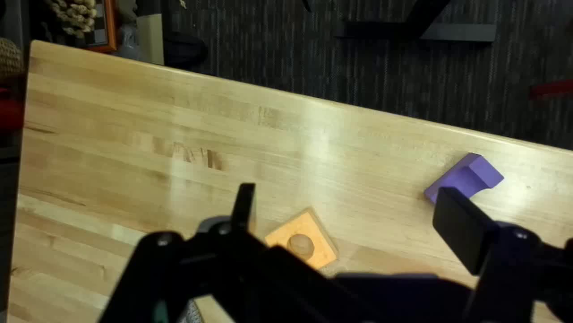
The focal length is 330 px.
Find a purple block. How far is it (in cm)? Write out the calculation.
Location: (472, 176)
Edge pixels: (450, 169), (472, 195)
Size in the image = sqrt((472 - 450)**2 + (195 - 169)**2) = 34 px
Actual size ~ 3.9 cm
Depth = focal length * actual size / size in the image = 330 * 3.9 / 34 = 37.9 cm
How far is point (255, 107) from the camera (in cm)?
47.4
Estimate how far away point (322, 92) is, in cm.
135.0
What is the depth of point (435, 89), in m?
1.257
